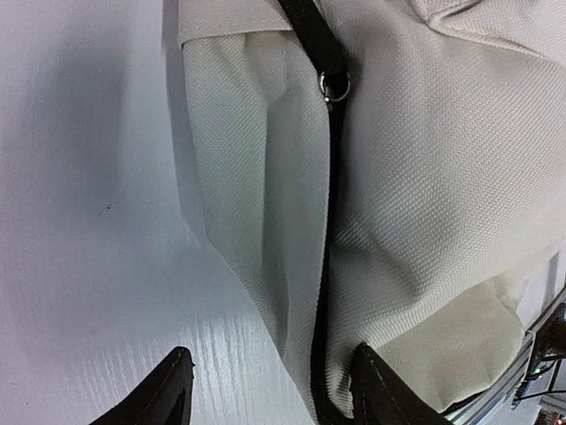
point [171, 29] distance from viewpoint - 5 in
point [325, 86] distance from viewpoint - 3 in
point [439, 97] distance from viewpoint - 3 in
